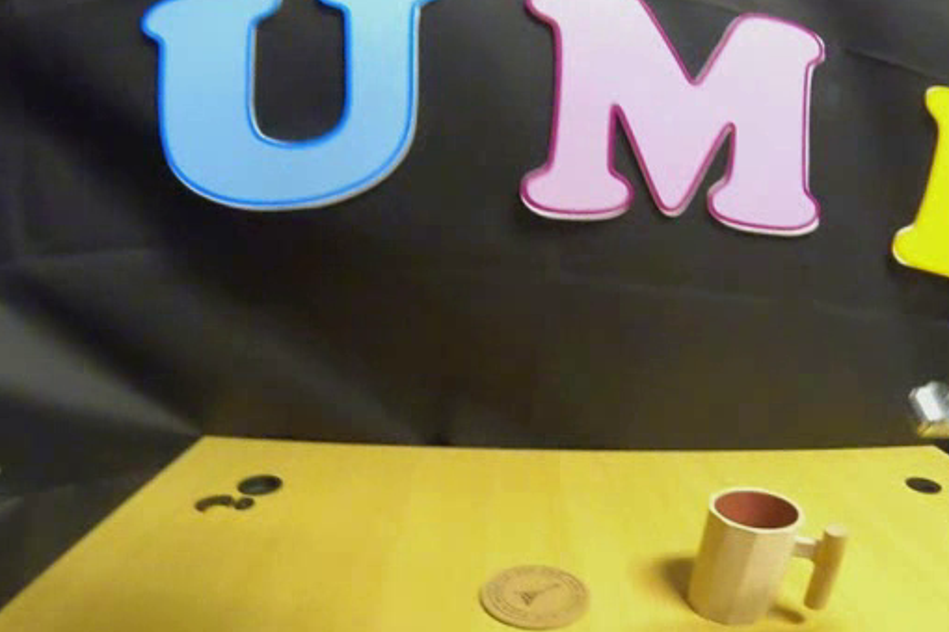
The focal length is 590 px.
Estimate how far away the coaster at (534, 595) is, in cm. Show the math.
Physical size ~ 9.1 cm
Edge pixels: (481, 591), (589, 602)
Apparent size = sqrt((589 - 481)**2 + (602 - 591)**2) = 109 px
Depth = focal length * physical size / apparent size = 590 * 9.1 / 109 = 49.3 cm
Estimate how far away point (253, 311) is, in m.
0.671
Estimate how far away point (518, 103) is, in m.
0.546
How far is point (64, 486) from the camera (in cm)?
69.4
